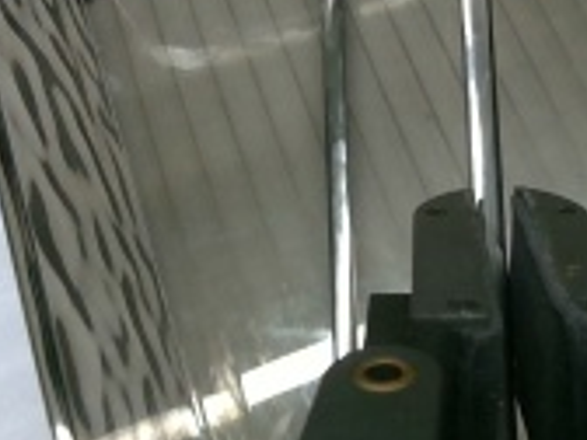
[INFO] the spot at x=183, y=85 distance to camera (inches): 8
[INFO] the spot at x=85, y=378 distance to camera (inches): 5
[INFO] the spot at x=106, y=389 distance to camera (inches): 5
[INFO] the spot at x=305, y=302 distance to camera (inches): 7
[INFO] the spot at x=382, y=47 distance to camera (inches): 8
[INFO] the spot at x=127, y=211 distance to camera (inches): 8
[INFO] camera depth of the spot at x=344, y=392 (inches): 3
